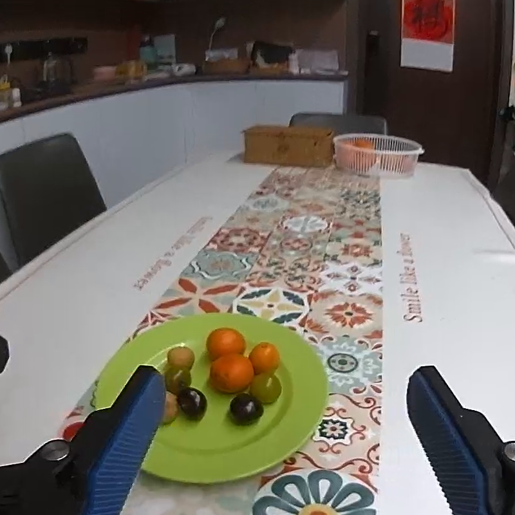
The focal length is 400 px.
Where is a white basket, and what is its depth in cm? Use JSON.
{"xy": [393, 156], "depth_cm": 102.8}
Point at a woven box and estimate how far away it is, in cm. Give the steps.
Position in the image: (268, 145)
Edges: (245, 144), (332, 147)
Size in the image = √((332 - 245)² + (147 - 144)²) = 87 px
Real size ≈ 25.6 cm
Distance from the camera = focal length × real size / size in the image = 400 × 25.6 / 87 = 117.7 cm
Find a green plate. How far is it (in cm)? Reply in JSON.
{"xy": [214, 450], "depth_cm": 30.0}
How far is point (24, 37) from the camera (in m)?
1.265
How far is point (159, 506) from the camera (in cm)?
25.3
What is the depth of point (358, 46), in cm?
202.5
